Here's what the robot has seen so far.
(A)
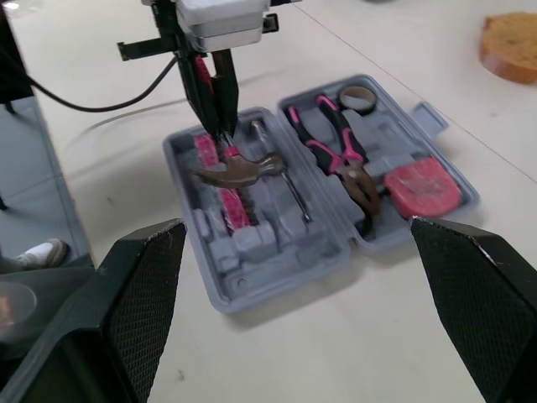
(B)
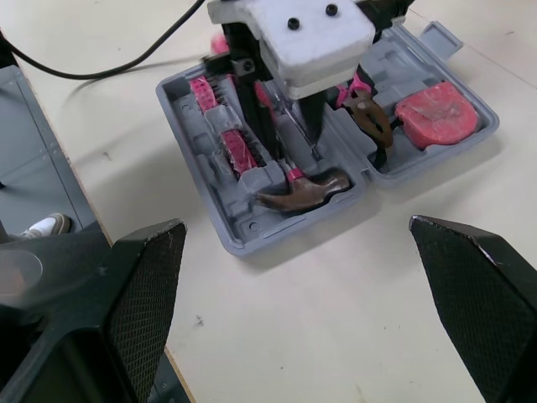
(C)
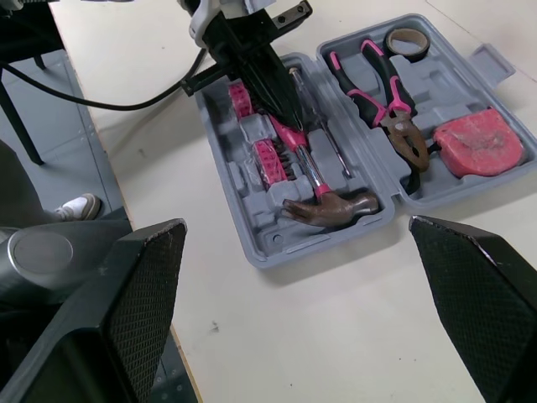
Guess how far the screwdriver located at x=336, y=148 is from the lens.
In this image, the depth of the screwdriver located at x=336, y=148 is roughly 28.2 centimeters.

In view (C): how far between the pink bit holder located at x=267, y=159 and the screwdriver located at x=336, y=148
In the real scene, the pink bit holder located at x=267, y=159 and the screwdriver located at x=336, y=148 are separated by 6.0 centimeters, point to point.

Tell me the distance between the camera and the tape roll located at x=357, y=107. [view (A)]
The z-distance from the camera to the tape roll located at x=357, y=107 is 36.4 centimeters.

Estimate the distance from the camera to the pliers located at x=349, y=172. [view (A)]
The camera is separated from the pliers located at x=349, y=172 by 31.2 centimeters.

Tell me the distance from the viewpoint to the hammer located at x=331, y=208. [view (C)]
The depth at the hammer located at x=331, y=208 is 25.6 centimeters.

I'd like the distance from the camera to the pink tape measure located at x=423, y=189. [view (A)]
The picture puts the pink tape measure located at x=423, y=189 at a depth of 29.0 centimeters.

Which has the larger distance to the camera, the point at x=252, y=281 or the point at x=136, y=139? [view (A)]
Between the point at x=252, y=281 and the point at x=136, y=139, the more distant from the lens is the point at x=136, y=139.

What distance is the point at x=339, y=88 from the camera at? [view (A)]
From where the picture was taken, the point at x=339, y=88 is about 37.4 centimeters away.

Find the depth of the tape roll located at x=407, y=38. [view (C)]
The distance between the lens and the tape roll located at x=407, y=38 is 33.3 centimeters.

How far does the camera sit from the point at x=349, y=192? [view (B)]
Looking through the camera, the point at x=349, y=192 is about 25.3 centimeters away.

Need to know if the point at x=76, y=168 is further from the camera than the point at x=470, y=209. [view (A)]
Yes

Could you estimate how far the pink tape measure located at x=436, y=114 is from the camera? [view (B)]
The range from the camera to the pink tape measure located at x=436, y=114 is 27.2 centimeters.

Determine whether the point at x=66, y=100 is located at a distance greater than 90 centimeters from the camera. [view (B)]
No

